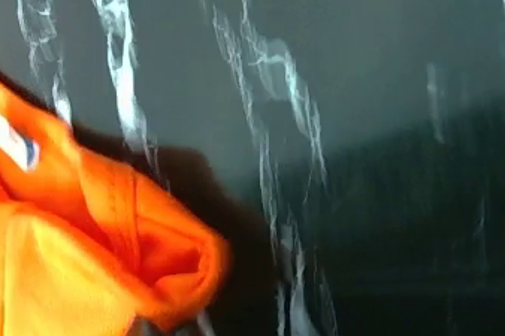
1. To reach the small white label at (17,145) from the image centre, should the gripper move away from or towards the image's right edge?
away from
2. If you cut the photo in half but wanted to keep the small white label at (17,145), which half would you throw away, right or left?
right
